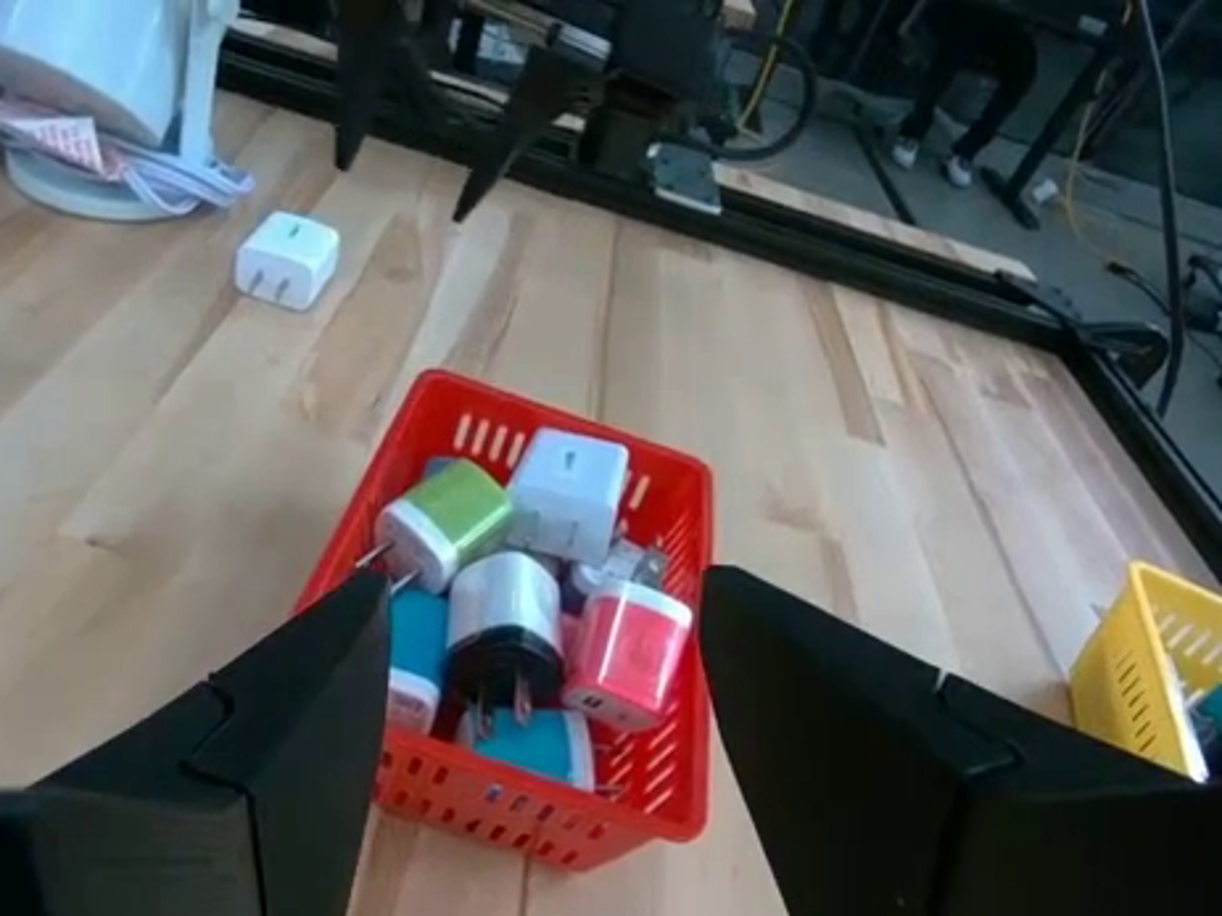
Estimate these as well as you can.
If the image were rotated 180 degrees in its own plane, which side of the white plug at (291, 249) would the pink-and-white power adapter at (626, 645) be on, left or right?
A) right
B) left
Answer: B)
From the camera's viewpoint, should the pink-and-white power adapter be moved left or right to close the sideways gap to the white plug?
A) left
B) right
Answer: A)
Would a camera move just long enough to touch the pink-and-white power adapter be too short to touch the white plug?
A) yes
B) no
Answer: A)
